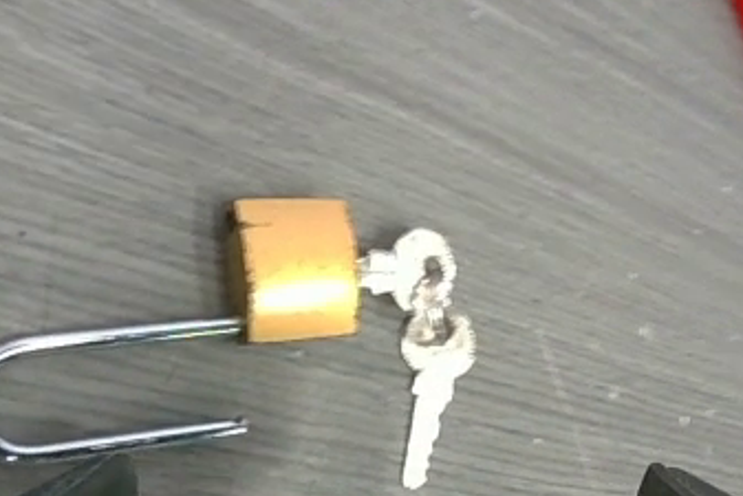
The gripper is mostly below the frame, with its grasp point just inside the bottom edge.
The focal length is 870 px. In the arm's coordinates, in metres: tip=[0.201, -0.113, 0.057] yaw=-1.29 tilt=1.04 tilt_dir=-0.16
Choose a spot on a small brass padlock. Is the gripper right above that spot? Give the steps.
Small brass padlock: pixel (294, 270)
Spot straight below the gripper: (257, 459)
Error right in the picture ≈ 0.000 m
Error up in the picture ≈ 0.040 m
Picture right, in the arm's axes = (cos(yaw), sin(yaw)) = (cos(-1.29), sin(-1.29)) = (0.277, -0.961)
Picture up, in the arm's axes = (-sin(yaw), cos(yaw)) = (0.961, 0.277)
Move = error right × picture right + error up × picture up = 0.000 × (0.277, -0.961) + 0.040 × (0.961, 0.277) = (0.038, 0.011) m
Goal = tip + move = (0.201, -0.113) + (0.038, 0.011) = (0.239, -0.102) m
Distance to move = √(0.038² + 0.011²) = 0.040 m
Lined up (within 0.02 m)? 0.040 ≥ 0.02, so no
